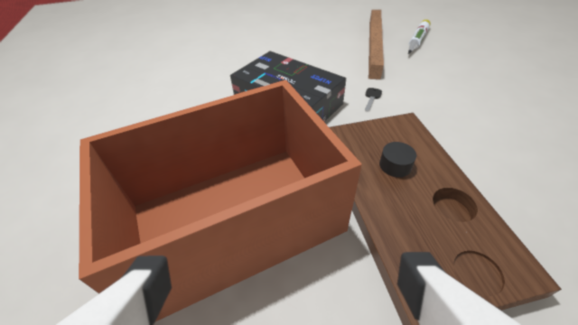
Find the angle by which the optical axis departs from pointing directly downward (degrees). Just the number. 43
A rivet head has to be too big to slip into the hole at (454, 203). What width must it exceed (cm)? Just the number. 3.6
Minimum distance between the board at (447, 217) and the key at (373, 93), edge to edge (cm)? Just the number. 3.3
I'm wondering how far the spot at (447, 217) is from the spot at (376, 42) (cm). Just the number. 29.7
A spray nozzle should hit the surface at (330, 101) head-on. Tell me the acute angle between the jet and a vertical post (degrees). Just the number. 90
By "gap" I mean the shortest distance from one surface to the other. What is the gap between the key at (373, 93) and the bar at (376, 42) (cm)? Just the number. 2.6
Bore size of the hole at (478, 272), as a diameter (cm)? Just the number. 3.4
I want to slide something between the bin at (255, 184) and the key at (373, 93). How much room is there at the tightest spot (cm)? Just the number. 11.4
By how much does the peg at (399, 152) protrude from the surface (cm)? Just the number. 1.8
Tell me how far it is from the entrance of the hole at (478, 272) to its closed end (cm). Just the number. 0.3
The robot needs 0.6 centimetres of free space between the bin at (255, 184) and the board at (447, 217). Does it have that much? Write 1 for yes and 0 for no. 1
